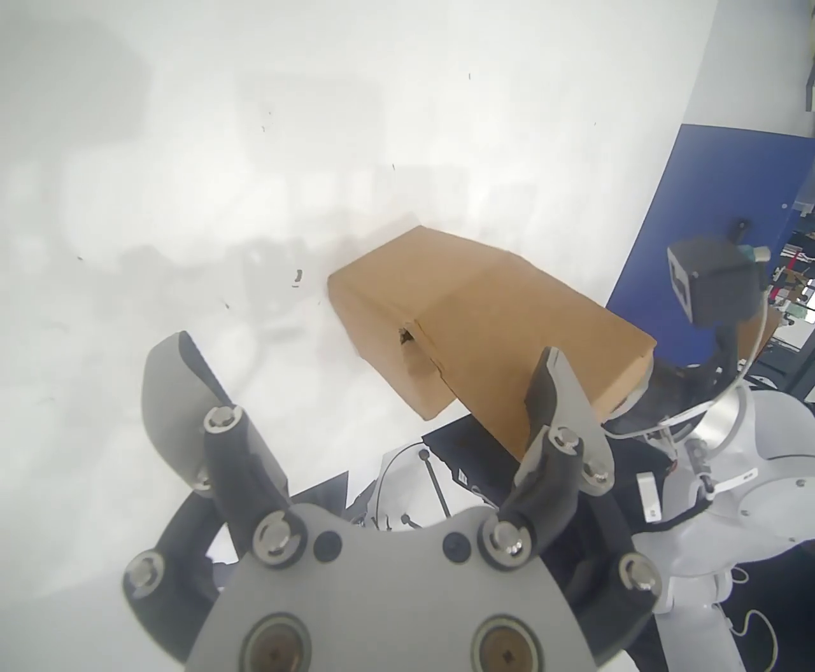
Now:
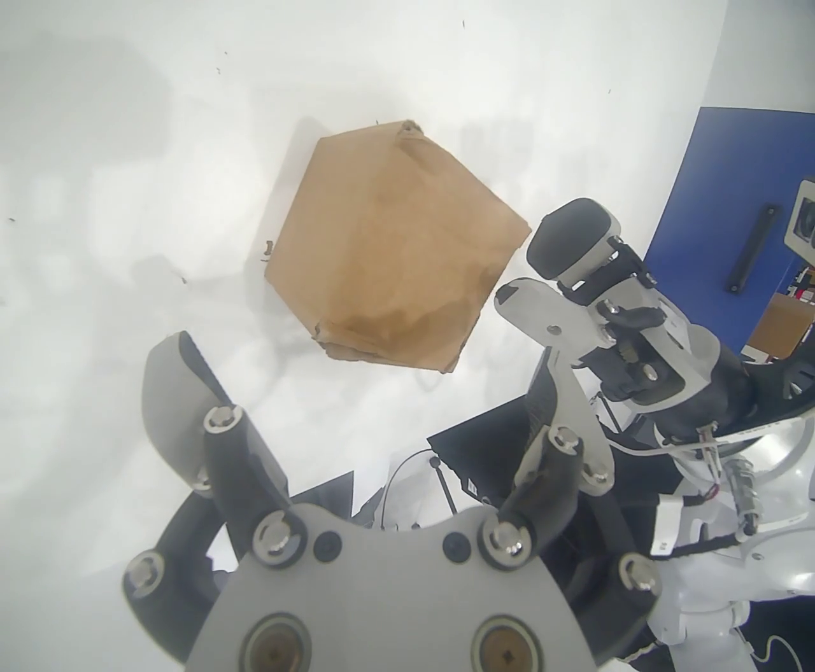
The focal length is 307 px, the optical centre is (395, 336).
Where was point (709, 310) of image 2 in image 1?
[682, 315]
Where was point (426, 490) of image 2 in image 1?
[416, 481]
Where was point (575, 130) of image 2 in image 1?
[560, 159]
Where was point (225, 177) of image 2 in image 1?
[252, 216]
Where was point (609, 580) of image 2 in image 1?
on the gripper
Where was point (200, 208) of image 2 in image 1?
[231, 243]
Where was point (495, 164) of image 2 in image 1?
[486, 193]
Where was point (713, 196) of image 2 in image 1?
[689, 209]
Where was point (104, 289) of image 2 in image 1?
[146, 314]
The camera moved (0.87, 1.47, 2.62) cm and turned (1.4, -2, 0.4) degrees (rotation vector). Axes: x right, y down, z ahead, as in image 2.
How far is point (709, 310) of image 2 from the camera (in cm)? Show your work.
In image 1: (682, 315)
Lens distortion: too large to triangulate
Depth by eye ≈ 46.7 cm
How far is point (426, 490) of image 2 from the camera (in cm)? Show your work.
In image 1: (416, 481)
Lens distortion: small
Without the rotation = (416, 481) rotated by (-1.4, 2, -0.4) degrees = (428, 491)
Shift in x = 428 - 426 = 2 px, too small to triangulate
Depth by eye ≈ 190.4 cm
